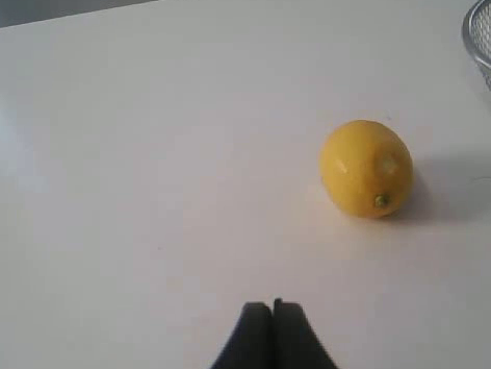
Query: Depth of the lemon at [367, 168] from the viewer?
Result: 28.2 centimeters
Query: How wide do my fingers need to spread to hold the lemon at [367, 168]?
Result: 5.2 centimeters
